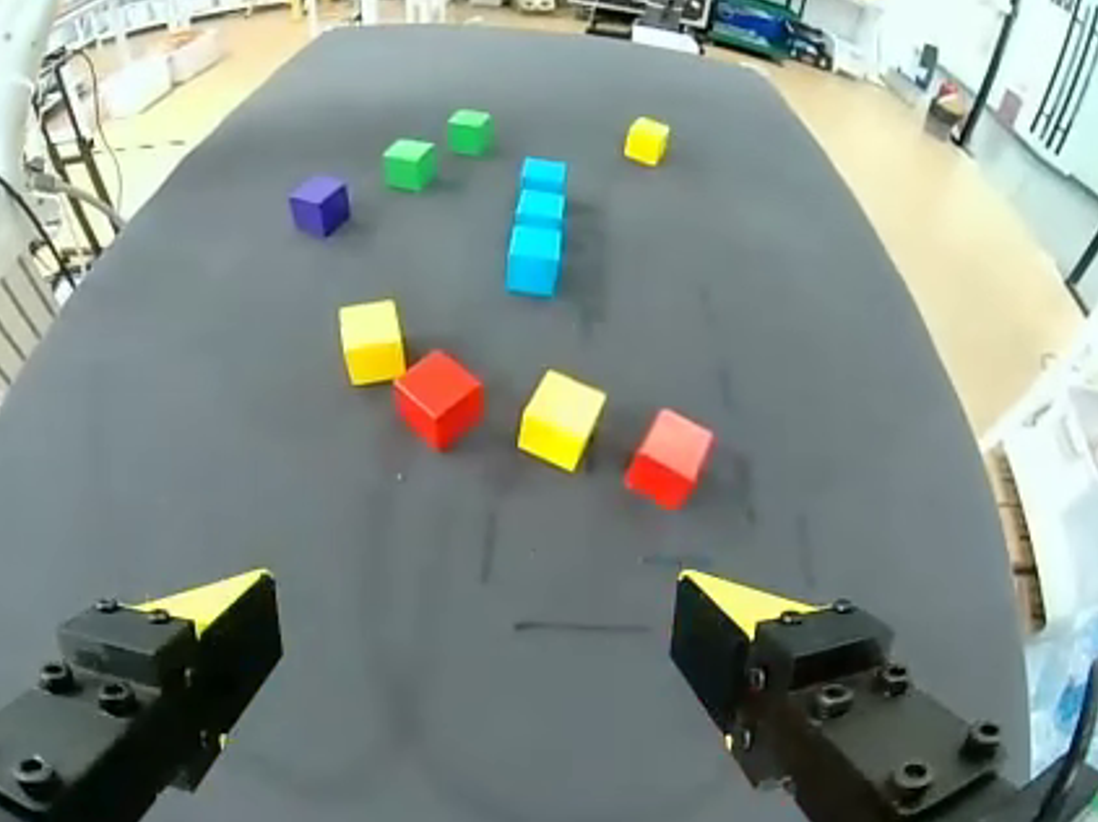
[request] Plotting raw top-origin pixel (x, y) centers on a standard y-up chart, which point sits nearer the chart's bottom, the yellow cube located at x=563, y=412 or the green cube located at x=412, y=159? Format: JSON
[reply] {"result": "the green cube"}
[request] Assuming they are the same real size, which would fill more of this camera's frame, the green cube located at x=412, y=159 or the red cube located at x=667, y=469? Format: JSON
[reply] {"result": "the red cube"}
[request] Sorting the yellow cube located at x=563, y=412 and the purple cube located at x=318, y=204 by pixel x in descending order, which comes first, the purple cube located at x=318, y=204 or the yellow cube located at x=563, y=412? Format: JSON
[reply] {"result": "the yellow cube"}
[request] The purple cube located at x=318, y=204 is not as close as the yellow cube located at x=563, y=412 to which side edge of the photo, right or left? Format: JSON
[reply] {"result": "right"}
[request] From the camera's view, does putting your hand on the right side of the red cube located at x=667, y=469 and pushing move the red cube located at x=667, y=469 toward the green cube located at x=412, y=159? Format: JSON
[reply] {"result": "yes"}
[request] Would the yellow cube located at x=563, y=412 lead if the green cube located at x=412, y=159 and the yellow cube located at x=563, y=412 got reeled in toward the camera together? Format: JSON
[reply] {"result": "yes"}
